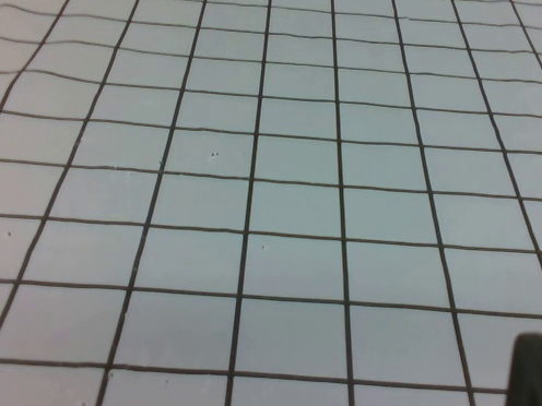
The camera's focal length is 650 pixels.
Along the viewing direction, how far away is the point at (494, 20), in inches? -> Roughly 21.3 inches from the viewpoint.
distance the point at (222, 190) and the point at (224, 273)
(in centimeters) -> Roughly 5.9 centimeters.
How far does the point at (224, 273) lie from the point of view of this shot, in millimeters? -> I'd estimate 327 millimeters.
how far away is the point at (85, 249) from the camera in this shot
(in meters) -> The depth is 0.328 meters.
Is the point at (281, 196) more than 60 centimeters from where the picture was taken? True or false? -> false
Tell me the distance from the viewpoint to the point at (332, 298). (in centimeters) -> Somewhere near 32.4 centimeters.
